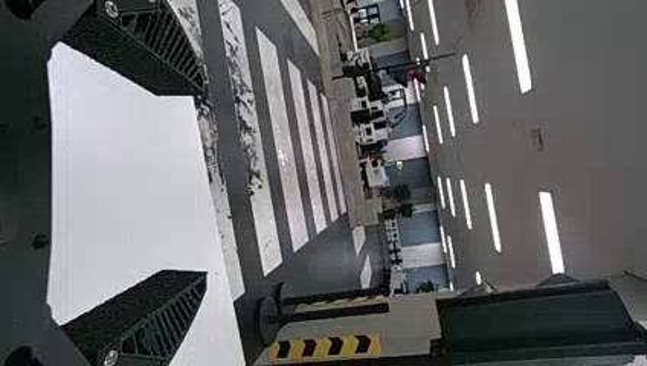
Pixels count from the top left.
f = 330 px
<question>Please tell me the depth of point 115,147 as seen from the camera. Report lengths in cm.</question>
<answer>Approximately 42.6cm.</answer>
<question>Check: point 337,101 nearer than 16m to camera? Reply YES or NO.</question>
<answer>YES.</answer>
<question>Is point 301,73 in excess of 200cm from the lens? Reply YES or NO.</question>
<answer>YES.</answer>
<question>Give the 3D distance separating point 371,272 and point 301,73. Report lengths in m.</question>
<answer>Approximately 5.541m.</answer>
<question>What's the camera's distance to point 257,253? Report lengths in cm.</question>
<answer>Approximately 244.2cm.</answer>
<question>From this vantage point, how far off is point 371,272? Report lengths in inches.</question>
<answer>Approximately 331.2in.</answer>
